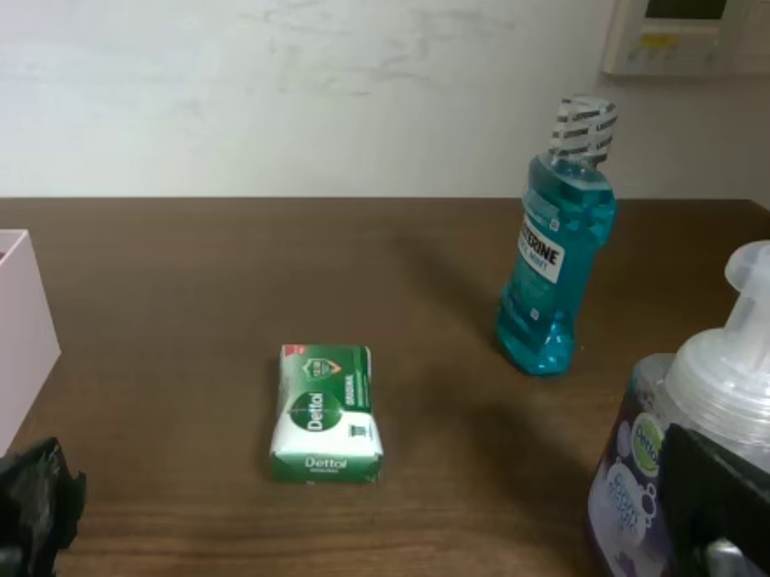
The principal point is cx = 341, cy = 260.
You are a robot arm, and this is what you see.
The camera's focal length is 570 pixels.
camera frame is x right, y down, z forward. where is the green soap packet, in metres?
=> (-0.008, 0.095, 0.285)
